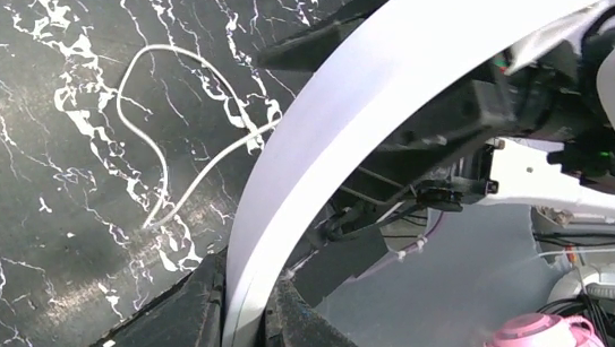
Weighing pixel 127,178 against pixel 340,206 for camera distance, the nearer is pixel 127,178.
The camera is separated from pixel 125,163 by 0.457 m.
The 3D distance between pixel 127,178 and pixel 125,163 comes to 0.014 m.
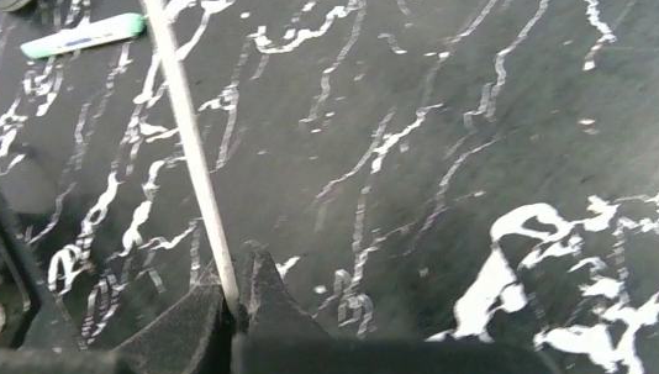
Weighing pixel 283,263 against pixel 595,58 for camera distance, the nearer is pixel 595,58.
The camera is separated from pixel 241,149 by 0.250 m.
The 3D distance between pixel 283,263 and pixel 472,220 comes to 0.082 m.
